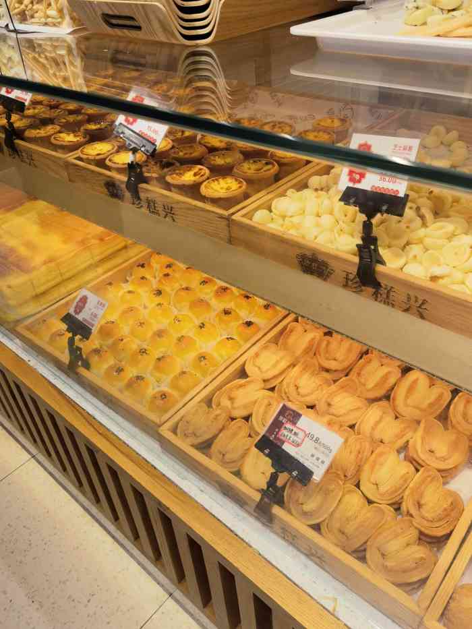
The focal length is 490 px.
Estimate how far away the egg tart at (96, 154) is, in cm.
92.6
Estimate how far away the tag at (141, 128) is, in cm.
75.7
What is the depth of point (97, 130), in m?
1.011
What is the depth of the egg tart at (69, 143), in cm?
98.5
